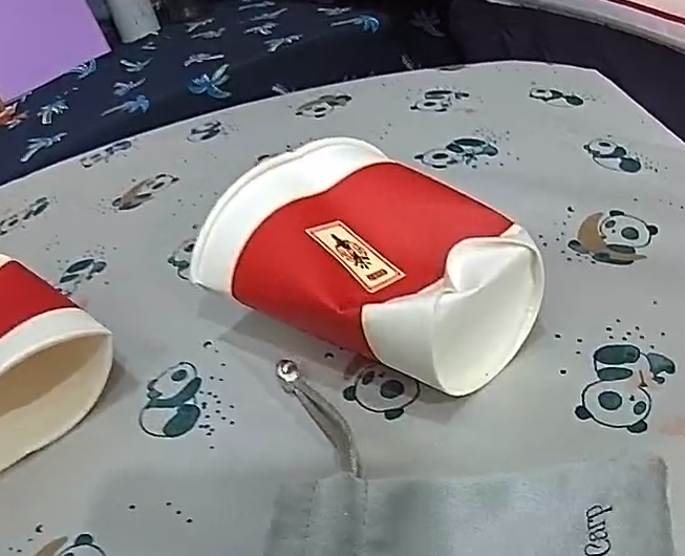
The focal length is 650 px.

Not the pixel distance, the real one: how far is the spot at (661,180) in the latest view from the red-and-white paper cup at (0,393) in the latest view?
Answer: 0.268 m.
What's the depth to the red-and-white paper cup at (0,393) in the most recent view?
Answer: 0.179 m.
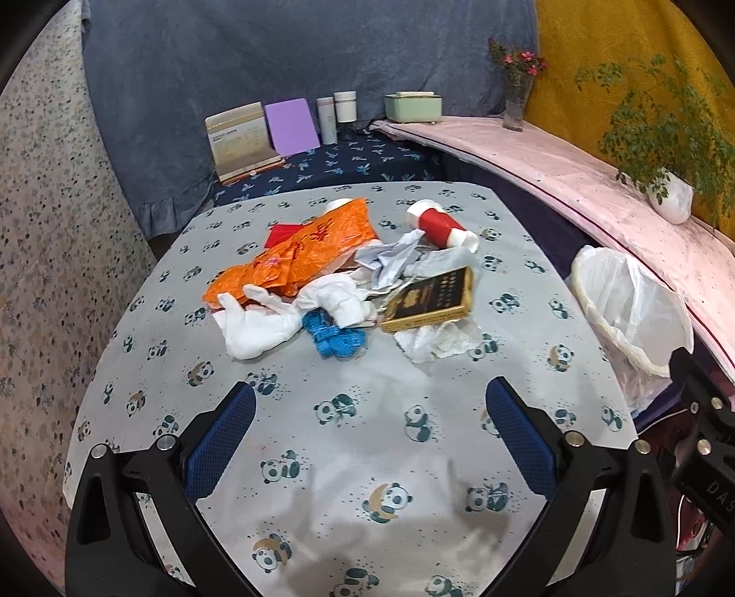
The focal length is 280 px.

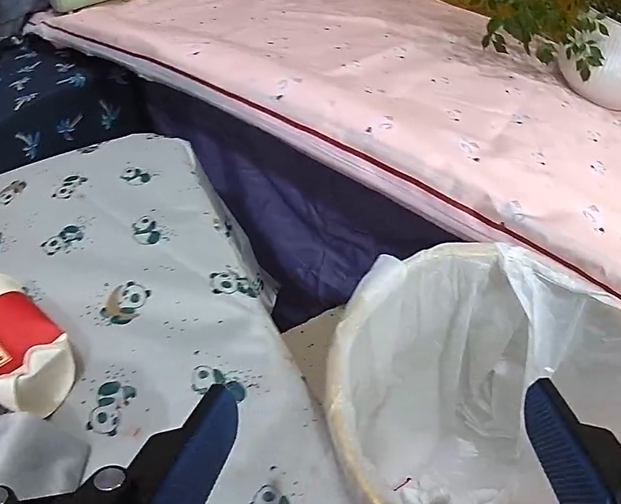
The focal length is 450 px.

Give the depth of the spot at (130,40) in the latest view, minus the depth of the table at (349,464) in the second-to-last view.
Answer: 0.340 m.
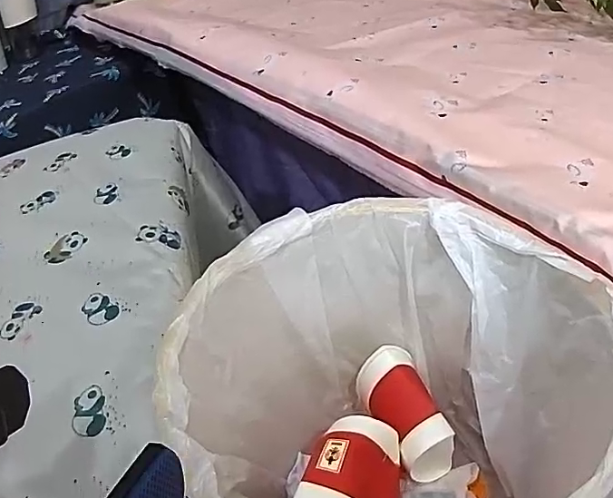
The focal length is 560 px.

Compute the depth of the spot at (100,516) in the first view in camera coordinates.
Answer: 0.167 m.
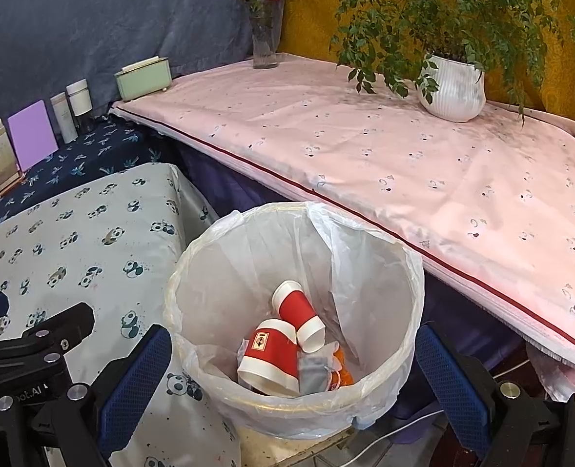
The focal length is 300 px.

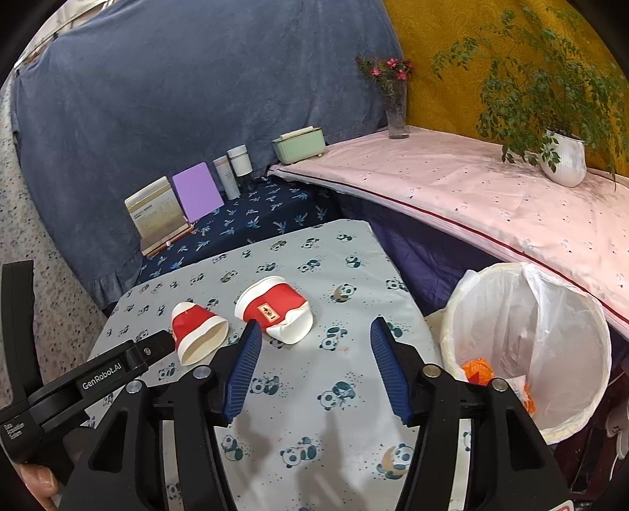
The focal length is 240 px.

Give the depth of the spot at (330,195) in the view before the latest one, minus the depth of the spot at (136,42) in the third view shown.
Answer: -0.169 m.
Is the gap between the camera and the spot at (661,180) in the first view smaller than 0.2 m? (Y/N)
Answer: N.
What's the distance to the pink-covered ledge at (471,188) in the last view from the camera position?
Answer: 0.429 m.
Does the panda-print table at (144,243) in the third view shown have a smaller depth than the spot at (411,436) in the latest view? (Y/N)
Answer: N.
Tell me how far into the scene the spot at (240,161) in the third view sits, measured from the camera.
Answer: 0.727 m.
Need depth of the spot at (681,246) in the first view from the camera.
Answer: 0.220 m.
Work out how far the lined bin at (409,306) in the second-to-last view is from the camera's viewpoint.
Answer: 0.258 m.
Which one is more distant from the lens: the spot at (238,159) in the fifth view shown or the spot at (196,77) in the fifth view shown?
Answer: The spot at (196,77) in the fifth view shown.
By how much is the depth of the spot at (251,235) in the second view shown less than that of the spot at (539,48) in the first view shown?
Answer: 0.218 m.
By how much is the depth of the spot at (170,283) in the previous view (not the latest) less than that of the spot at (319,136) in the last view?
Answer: 0.575 m.
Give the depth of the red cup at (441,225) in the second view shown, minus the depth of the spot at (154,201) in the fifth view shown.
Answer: -0.088 m.
